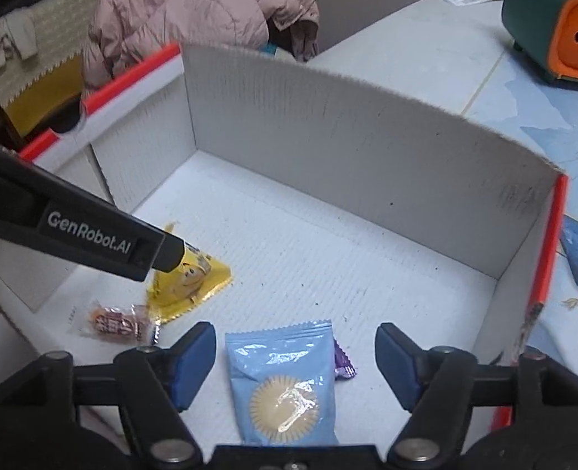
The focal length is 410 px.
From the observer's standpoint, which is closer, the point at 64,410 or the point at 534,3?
the point at 64,410

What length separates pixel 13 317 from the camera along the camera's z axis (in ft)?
0.469

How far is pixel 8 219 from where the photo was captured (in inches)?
3.42

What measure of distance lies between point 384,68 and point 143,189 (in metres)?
0.306

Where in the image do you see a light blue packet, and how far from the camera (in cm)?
(285, 390), 20.4 cm

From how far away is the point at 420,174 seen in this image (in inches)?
9.78

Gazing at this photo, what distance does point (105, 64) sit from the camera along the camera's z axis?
85.4 cm

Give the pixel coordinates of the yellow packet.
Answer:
(189, 278)

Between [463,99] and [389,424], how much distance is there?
0.350m

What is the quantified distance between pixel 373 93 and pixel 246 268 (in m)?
0.140

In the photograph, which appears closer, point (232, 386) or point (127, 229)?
point (127, 229)

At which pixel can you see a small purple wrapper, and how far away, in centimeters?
(342, 365), 23.1 centimeters

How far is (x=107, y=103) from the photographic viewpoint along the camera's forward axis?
0.242m

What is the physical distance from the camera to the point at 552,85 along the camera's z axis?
444 millimetres

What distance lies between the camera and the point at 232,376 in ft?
0.710

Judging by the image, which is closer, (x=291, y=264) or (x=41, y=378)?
(x=41, y=378)

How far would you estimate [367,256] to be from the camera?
0.929 ft

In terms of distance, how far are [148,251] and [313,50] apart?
1.018m

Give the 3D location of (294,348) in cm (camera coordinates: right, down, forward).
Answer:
(0.3, 6.2, 22.1)

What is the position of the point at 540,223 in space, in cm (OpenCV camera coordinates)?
(13.5, -0.6, 19.4)
